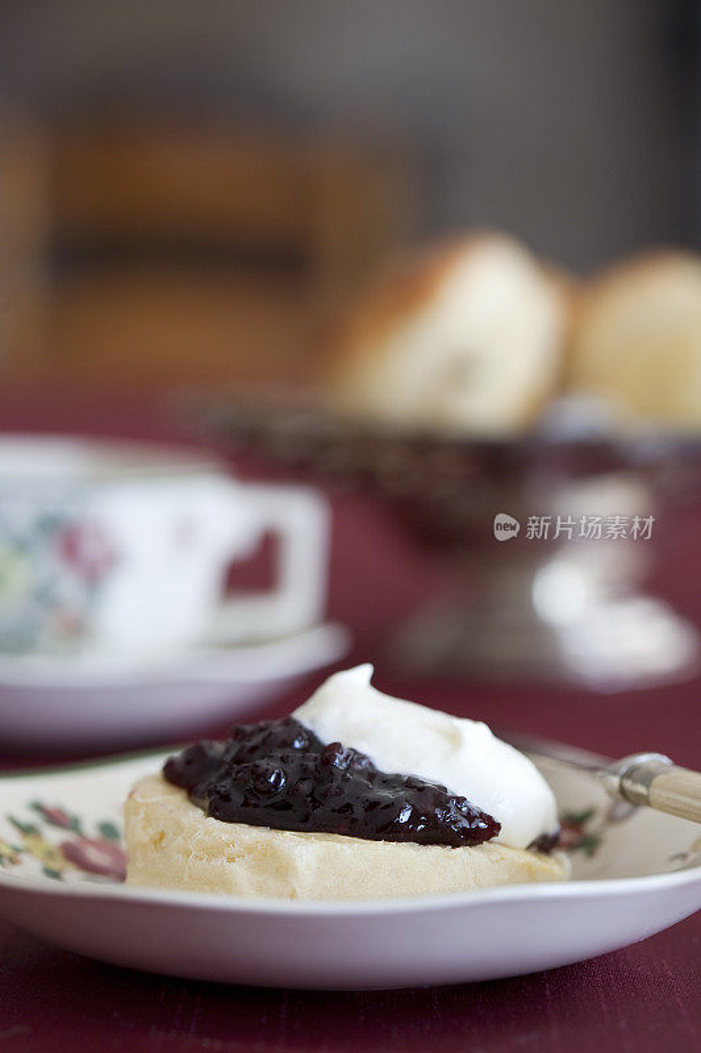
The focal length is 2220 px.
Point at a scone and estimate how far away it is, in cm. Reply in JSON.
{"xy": [346, 804], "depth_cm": 34.6}
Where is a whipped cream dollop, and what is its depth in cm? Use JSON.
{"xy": [434, 752], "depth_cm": 35.8}
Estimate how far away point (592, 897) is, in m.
0.316
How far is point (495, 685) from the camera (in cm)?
57.3
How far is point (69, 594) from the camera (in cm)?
54.2
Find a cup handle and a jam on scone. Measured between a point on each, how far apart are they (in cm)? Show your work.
Cup handle: pixel (291, 565), depth ~ 59.4 cm
Jam on scone: pixel (321, 789), depth ~ 34.8 cm
Offset across the image ~ 3.3 cm
Depth offset = 59.4 - 34.8 = 24.6 cm
Distance = sqrt(offset across the image**2 + depth offset**2) = sqrt(3.3**2 + 24.6**2) = 24.8 cm
